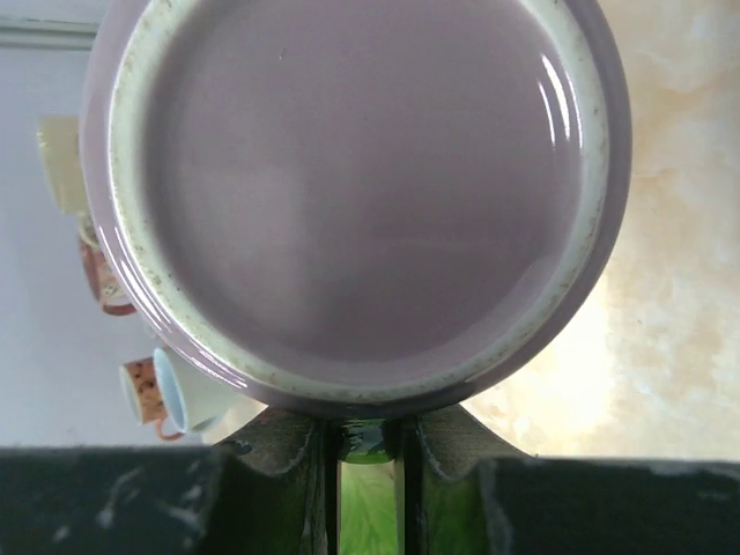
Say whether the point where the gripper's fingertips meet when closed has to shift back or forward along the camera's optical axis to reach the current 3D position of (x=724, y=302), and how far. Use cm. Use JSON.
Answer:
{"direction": "forward", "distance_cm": 2.2}

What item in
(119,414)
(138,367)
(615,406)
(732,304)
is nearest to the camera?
(732,304)

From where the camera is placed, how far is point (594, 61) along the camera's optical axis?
0.224 feet

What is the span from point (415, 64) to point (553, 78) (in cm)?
1.9

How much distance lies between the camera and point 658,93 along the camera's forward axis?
17.4 centimetres

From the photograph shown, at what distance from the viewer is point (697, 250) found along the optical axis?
0.572 ft

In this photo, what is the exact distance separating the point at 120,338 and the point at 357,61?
0.83 meters

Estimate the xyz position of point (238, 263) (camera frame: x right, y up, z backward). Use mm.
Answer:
(-20, 2, -76)

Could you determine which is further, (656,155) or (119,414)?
(119,414)

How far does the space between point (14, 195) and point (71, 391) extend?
0.955 feet

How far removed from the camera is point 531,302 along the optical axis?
75 millimetres

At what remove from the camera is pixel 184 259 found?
0.248 ft

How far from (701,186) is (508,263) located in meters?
0.14

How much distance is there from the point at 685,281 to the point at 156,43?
0.613ft

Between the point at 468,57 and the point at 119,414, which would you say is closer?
the point at 468,57

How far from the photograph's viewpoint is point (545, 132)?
7.0 centimetres

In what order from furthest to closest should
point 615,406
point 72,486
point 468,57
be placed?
point 615,406, point 468,57, point 72,486

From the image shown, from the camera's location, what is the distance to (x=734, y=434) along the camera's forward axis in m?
0.18

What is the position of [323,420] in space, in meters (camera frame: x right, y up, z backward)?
(-0.008, -0.025, -0.087)

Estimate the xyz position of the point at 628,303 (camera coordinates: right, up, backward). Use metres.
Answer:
(0.105, -0.011, -0.199)

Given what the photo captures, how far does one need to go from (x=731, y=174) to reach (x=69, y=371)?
2.744 ft

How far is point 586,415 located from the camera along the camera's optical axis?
8.93 inches

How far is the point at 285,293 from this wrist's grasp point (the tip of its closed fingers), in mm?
76

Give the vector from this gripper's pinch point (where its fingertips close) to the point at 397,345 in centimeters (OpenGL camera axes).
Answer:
(0.3, 1.1, 7.2)

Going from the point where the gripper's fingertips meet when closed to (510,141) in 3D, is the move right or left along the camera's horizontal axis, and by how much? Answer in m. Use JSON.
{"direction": "right", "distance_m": 0.019}

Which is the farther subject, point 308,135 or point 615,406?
point 615,406

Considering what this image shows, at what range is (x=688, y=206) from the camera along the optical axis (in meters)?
0.17
